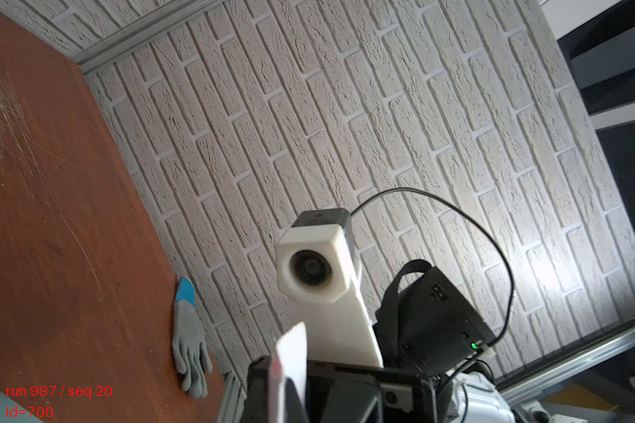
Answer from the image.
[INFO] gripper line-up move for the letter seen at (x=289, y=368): right by 0.5 cm / up by 1.0 cm
